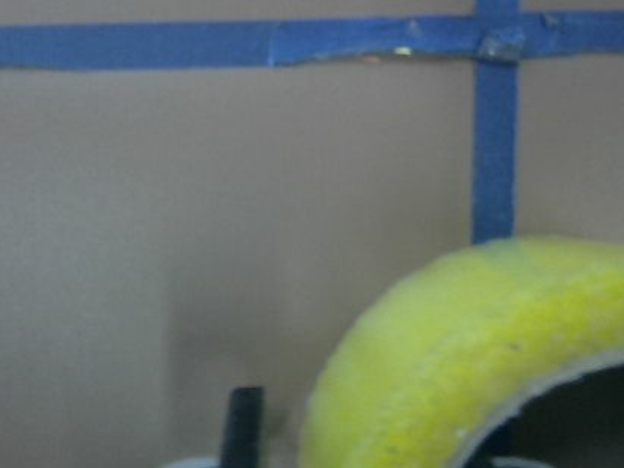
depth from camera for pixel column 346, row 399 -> Roughly 134 millimetres from the viewpoint.
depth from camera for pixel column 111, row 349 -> Roughly 158 millimetres from the viewpoint.
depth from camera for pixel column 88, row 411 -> Roughly 159 millimetres from the viewpoint.
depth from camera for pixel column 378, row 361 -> Roughly 130 millimetres from the viewpoint.
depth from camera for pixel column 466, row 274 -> Roughly 139 millimetres from the viewpoint.
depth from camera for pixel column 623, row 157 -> Roughly 165 millimetres from the viewpoint.
